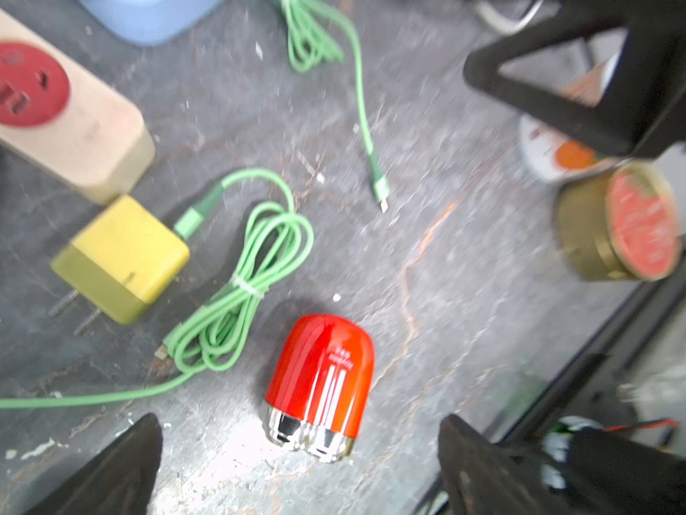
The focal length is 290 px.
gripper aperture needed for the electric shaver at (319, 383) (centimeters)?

5.4 centimeters

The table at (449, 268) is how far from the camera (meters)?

0.227 meters

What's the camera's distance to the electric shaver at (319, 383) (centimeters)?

15.2 centimeters

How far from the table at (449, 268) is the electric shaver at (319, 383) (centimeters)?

14.2 centimeters

